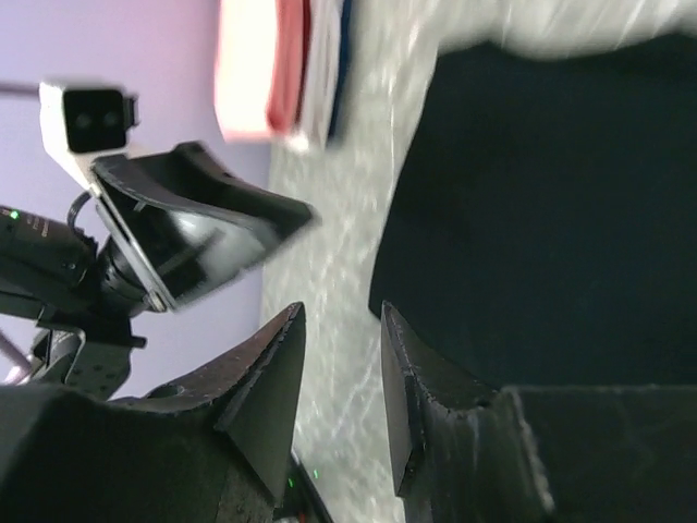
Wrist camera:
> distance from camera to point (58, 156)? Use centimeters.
27.9
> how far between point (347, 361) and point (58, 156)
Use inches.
13.8
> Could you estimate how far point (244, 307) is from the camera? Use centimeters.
83.3
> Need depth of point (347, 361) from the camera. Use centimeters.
50.8
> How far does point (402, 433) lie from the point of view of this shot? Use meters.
0.081
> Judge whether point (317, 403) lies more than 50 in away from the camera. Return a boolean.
false
